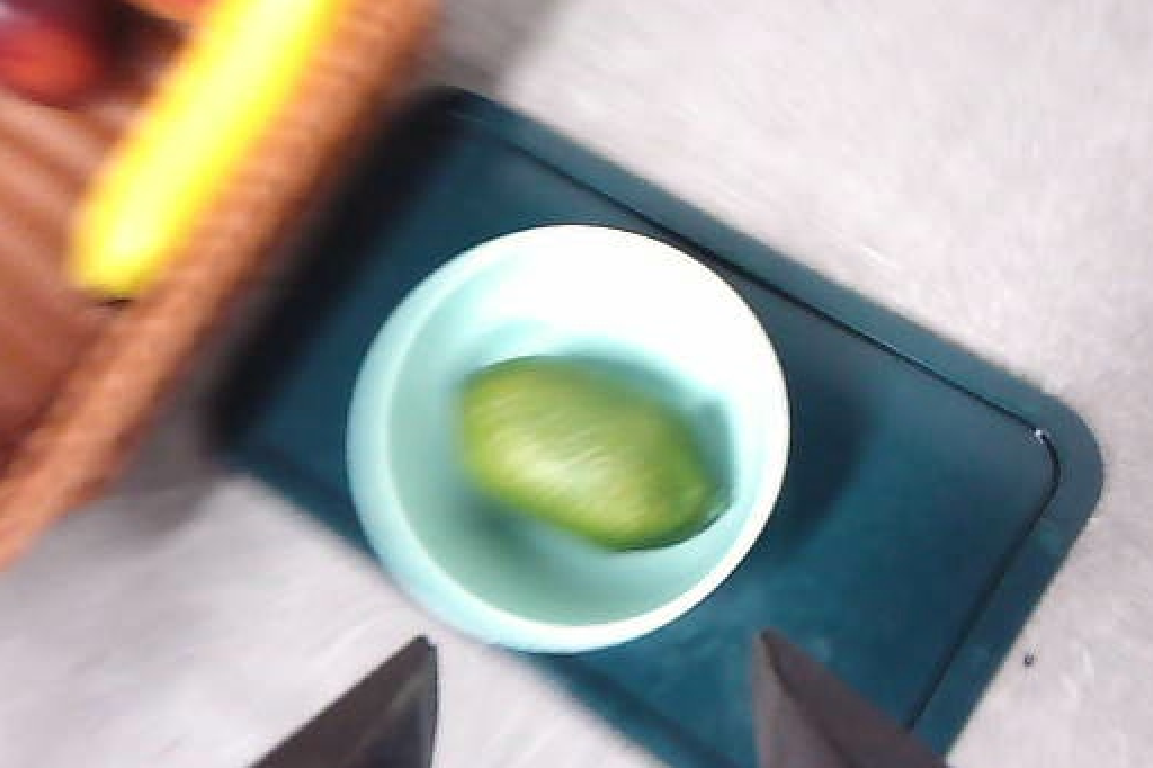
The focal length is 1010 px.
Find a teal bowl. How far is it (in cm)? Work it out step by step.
Location: (528, 588)
Edges: (417, 287), (714, 585)
Size in pixels = √((714 - 417)² + (585 - 287)²) = 421 px
Physical size ≈ 12.0 cm
Depth = focal length · physical size / size in pixels = 1010 · 12.0 / 421 = 28.8 cm
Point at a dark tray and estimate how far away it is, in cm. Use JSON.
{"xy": [931, 541], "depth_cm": 31.3}
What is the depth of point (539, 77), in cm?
36.8
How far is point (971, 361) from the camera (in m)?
0.318
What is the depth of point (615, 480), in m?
0.285
